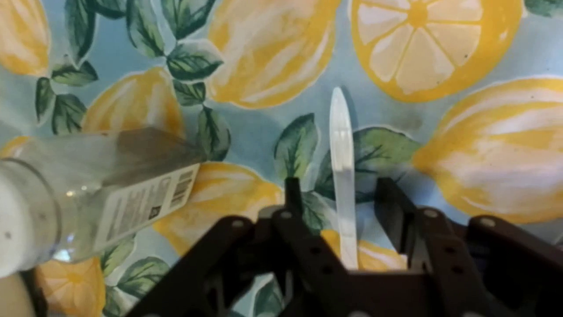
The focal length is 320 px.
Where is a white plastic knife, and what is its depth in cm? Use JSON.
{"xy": [343, 163], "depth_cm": 16.6}
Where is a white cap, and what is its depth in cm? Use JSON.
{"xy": [15, 220], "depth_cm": 10.4}
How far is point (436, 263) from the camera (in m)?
0.09
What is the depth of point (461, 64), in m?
0.15
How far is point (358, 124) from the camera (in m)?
0.16
